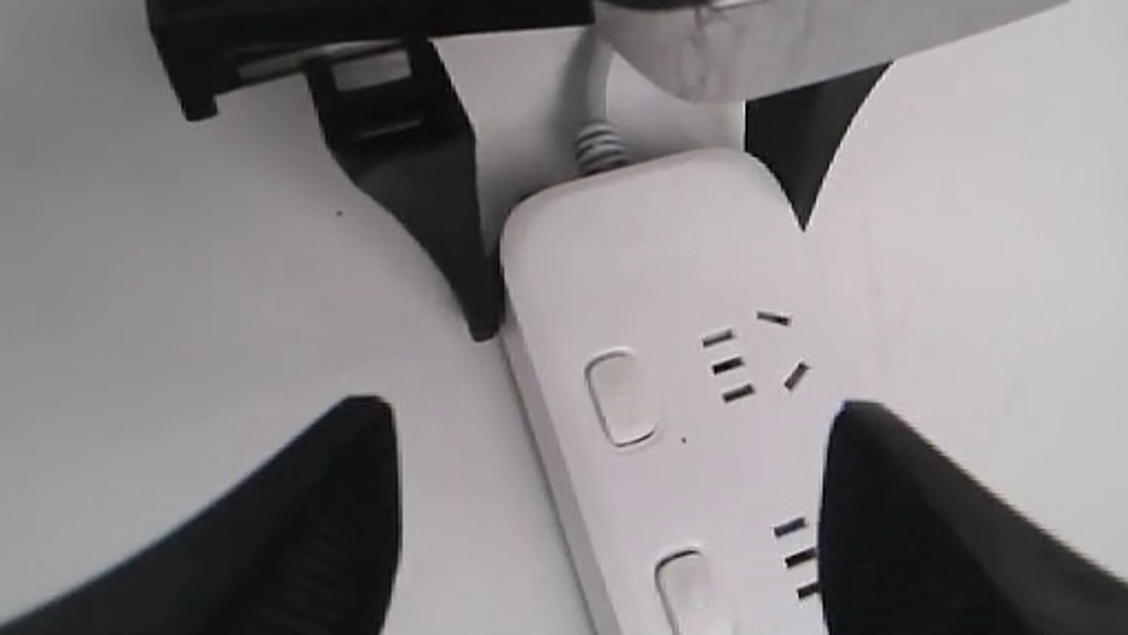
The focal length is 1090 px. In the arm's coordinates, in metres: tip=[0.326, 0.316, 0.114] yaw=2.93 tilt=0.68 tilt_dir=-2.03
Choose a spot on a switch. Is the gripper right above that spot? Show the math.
Switch: pixel (695, 600)
Where the gripper would land: (482, 549)
Gap right in the picture ≈ 0.039 m
Gap up in the picture ≈ -0.010 m
Picture right, in the arm's axes = (cos(yaw), sin(yaw)) = (cos(2.93), sin(2.93)) = (-0.978, 0.210)
Picture up, in the arm's axes = (-sin(yaw), cos(yaw)) = (-0.210, -0.978)
Move = gap right × picture right + gap up × picture up = 0.039 × (-0.978, 0.210) + (-0.010) × (-0.210, -0.978) = (-0.036, 0.018) m
Goal = tip + move = (0.326, 0.316) + (-0.036, 0.018) = (0.290, 0.334) m
Length of the move = √((-0.036)² + 0.018²) = 0.040 m
Lined up (within 0.02 m)? 0.040 ≥ 0.02, so no
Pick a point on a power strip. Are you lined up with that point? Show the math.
Power strip: pixel (644, 277)
Where the gripper would land: (482, 549)
Gap right in the picture ≈ 0.030 m
Gap up in the picture ≈ 0.057 m
Picture right, in the arm's axes = (cos(yaw), sin(yaw)) = (cos(2.93), sin(2.93)) = (-0.978, 0.210)
Picture up, in the arm's axes = (-sin(yaw), cos(yaw)) = (-0.210, -0.978)
Move = gap right × picture right + gap up × picture up = 0.030 × (-0.978, 0.210) + 0.057 × (-0.210, -0.978) = (-0.041, -0.049) m
Goal = tip + move = (0.326, 0.316) + (-0.041, -0.049) = (0.285, 0.267) m
Length of the move = √((-0.041)² + (-0.049)²) = 0.064 m
Lined up (within 0.02 m)? 0.064 ≥ 0.02, so no
